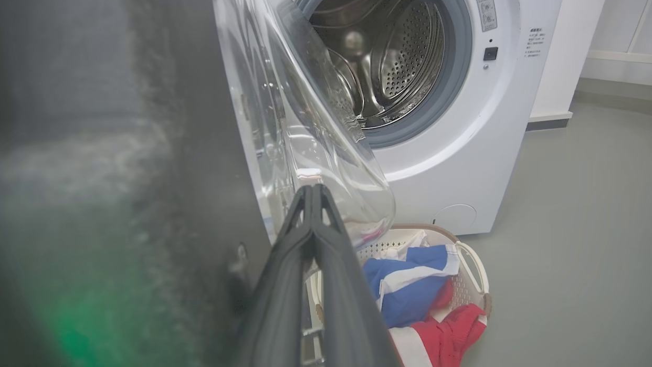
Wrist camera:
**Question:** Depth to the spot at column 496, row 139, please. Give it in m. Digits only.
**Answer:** 0.527

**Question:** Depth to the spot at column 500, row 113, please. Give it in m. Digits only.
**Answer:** 0.493

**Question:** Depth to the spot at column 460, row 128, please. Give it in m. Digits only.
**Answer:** 0.532

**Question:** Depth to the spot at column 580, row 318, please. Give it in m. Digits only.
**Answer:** 0.513

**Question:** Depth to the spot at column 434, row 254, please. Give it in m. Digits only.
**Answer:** 0.554

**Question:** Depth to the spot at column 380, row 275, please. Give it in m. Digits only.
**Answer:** 0.531

